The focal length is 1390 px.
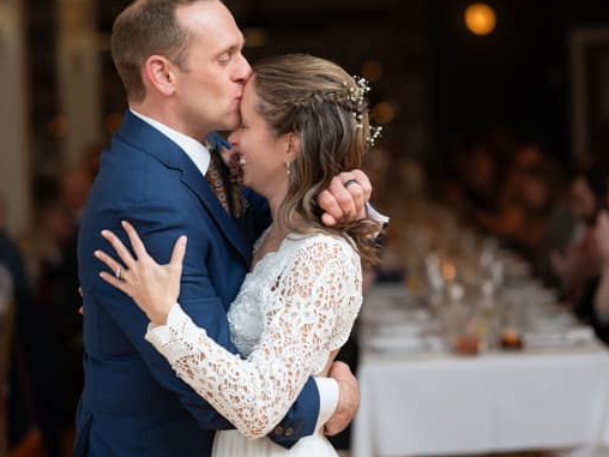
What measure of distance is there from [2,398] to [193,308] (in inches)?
142

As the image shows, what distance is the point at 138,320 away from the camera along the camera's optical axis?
2283mm

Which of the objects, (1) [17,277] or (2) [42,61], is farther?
(2) [42,61]

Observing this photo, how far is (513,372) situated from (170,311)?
2.60 meters

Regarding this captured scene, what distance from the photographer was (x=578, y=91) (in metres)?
15.7

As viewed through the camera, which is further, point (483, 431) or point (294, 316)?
point (483, 431)

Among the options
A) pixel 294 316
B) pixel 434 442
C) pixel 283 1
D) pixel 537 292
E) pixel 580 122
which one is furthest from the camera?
pixel 283 1

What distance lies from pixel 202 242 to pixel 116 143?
24 centimetres

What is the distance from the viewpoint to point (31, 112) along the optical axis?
20.8 meters

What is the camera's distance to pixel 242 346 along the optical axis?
2372mm

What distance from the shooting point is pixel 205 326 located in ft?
7.43

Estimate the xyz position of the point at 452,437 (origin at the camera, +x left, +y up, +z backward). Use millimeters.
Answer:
(-486, -686, -4602)

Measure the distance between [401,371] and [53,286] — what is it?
14.7 feet

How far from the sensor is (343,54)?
21.4 m

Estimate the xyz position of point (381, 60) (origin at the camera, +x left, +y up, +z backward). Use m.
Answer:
(-1.19, 2.59, -21.53)

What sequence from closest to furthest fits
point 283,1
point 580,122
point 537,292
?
point 537,292, point 580,122, point 283,1

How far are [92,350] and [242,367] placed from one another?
0.36m

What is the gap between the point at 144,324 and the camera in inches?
89.6

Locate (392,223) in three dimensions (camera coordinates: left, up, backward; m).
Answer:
(-0.70, 0.04, -11.13)

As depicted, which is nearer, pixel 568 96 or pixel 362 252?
pixel 362 252

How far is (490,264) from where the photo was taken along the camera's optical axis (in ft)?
20.8

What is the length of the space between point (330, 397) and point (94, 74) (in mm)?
11959

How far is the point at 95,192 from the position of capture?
2374 mm
